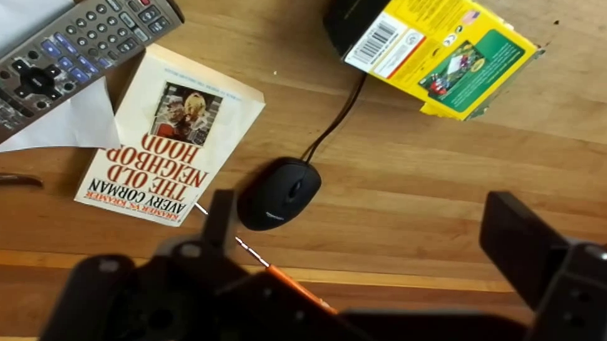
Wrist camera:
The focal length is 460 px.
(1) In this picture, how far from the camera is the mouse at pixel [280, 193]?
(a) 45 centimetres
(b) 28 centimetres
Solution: a
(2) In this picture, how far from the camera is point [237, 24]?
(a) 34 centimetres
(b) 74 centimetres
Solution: a
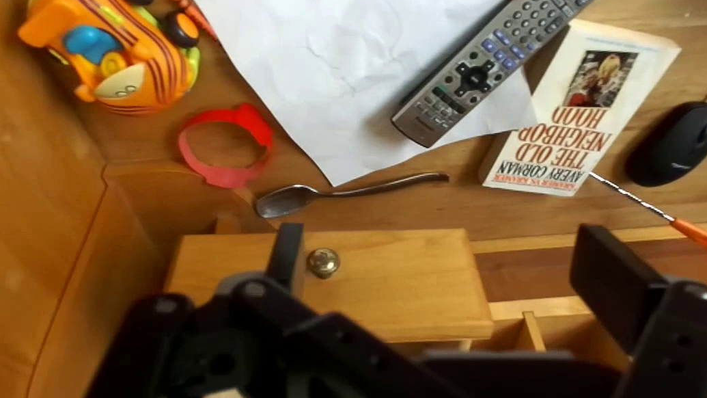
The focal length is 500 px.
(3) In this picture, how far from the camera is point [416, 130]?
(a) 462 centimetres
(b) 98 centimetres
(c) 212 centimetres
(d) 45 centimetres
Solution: d
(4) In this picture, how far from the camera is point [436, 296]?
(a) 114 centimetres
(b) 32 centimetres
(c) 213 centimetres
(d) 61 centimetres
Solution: b
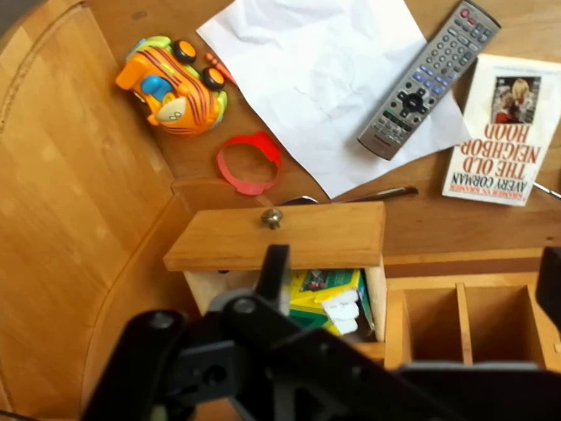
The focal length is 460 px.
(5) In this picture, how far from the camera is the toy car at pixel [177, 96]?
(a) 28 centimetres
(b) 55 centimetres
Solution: b
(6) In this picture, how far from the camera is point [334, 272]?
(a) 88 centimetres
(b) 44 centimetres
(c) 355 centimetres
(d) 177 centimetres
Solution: b
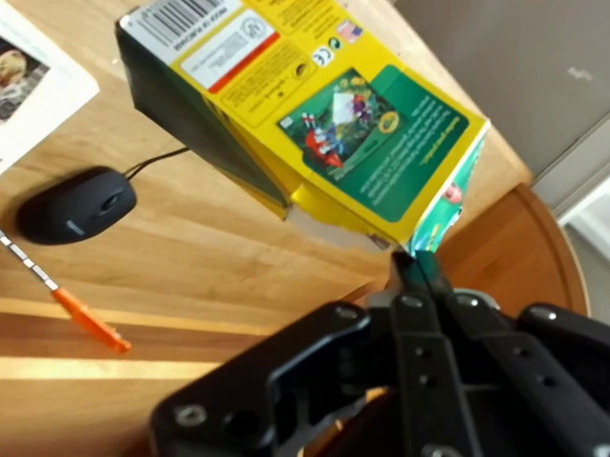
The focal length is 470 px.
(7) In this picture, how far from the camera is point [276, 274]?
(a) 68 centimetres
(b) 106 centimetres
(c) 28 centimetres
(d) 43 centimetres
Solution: a
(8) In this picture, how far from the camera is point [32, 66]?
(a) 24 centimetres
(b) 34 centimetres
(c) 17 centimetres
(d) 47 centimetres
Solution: b
